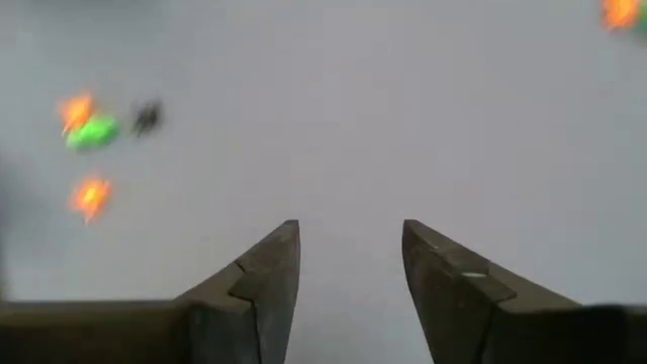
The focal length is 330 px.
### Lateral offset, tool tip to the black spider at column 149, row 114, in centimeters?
Left 16.2 cm

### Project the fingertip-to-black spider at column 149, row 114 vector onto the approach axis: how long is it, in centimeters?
19.0 cm

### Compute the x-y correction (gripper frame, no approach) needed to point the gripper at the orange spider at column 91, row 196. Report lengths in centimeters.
Left 20.2 cm, down 5.2 cm

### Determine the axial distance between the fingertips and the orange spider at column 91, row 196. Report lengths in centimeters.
15.2 cm

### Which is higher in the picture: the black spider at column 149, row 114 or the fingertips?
The black spider at column 149, row 114

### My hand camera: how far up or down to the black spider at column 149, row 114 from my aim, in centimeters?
Up 0.9 cm

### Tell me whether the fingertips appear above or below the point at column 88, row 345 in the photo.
Above

